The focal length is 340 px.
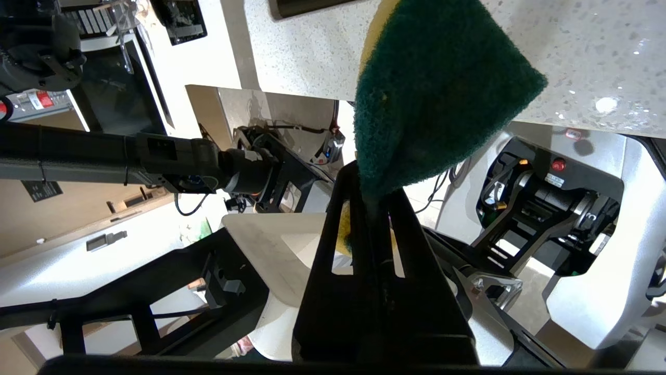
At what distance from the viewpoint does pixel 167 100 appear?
1323mm

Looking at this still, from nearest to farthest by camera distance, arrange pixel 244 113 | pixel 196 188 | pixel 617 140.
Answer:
1. pixel 196 188
2. pixel 617 140
3. pixel 244 113

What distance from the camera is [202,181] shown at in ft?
1.829

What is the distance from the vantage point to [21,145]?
0.404 metres

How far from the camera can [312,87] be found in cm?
44.2

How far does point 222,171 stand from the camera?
586 mm

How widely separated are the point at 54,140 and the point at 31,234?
10.644 feet

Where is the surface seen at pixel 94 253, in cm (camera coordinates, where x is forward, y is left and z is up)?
(296.9, 215.6, -58.9)

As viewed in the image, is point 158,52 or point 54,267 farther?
point 54,267

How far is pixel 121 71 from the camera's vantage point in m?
1.191

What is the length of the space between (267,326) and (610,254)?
879mm

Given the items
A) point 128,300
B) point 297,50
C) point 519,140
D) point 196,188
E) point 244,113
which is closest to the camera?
point 128,300

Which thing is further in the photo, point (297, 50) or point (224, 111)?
point (224, 111)

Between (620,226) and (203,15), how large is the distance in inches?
39.94

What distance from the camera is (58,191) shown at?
9.216 ft

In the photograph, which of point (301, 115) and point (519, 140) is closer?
point (519, 140)

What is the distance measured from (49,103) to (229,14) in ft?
3.755

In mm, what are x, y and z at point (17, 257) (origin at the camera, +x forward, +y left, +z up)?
(2734, 2618, -578)

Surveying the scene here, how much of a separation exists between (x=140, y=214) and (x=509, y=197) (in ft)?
10.751

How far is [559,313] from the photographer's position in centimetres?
95.2

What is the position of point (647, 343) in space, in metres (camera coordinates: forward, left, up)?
(0.906, -0.859, -0.427)

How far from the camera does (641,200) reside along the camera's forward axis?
0.696 meters

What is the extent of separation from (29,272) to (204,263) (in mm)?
3443
